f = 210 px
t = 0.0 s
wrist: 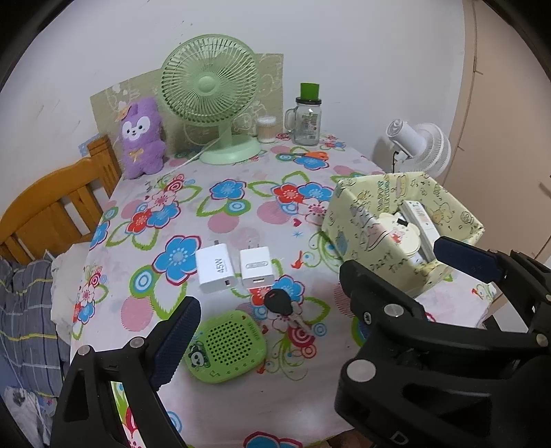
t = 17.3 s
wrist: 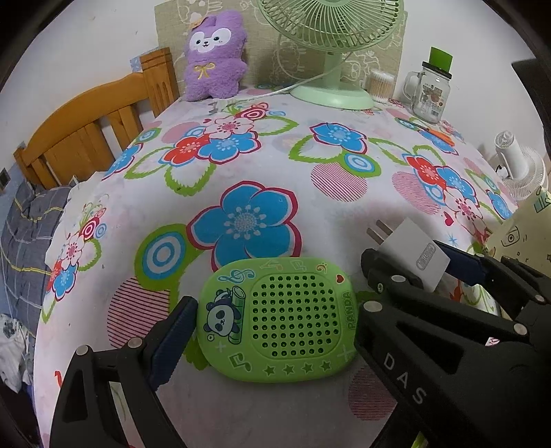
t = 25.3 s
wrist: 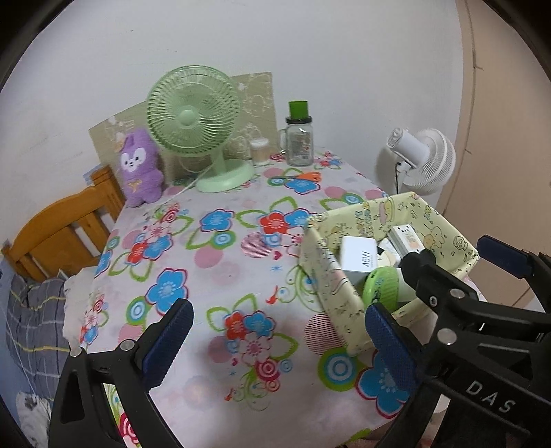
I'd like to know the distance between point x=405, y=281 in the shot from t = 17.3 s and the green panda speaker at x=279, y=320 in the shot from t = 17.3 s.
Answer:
66 millimetres
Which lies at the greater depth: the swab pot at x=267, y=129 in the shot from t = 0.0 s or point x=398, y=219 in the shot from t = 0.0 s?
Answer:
the swab pot at x=267, y=129 in the shot from t = 0.0 s
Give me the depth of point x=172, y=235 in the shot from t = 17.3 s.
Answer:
151 millimetres
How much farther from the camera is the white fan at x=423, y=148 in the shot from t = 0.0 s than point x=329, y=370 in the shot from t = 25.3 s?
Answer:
423 millimetres
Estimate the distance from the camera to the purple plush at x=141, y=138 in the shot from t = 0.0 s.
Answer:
420 millimetres
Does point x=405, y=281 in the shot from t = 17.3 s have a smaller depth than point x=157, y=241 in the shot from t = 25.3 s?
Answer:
yes
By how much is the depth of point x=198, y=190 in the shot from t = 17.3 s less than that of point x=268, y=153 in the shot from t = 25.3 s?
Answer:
419 millimetres
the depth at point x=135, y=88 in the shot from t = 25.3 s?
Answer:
385 millimetres
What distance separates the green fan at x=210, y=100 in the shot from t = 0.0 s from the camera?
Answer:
342 millimetres
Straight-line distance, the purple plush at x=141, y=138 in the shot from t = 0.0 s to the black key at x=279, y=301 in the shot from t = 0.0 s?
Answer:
522 millimetres
